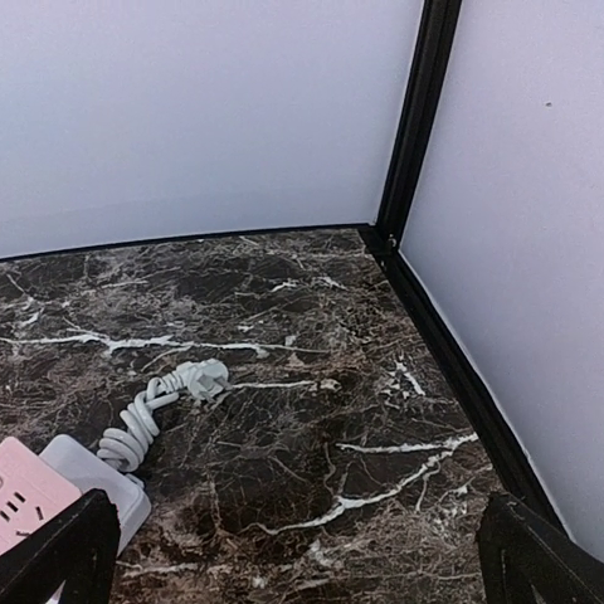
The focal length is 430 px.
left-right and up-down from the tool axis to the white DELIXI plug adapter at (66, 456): left 152 millimeters, then down 106 millimeters
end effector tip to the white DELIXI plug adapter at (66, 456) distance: 217 millimeters
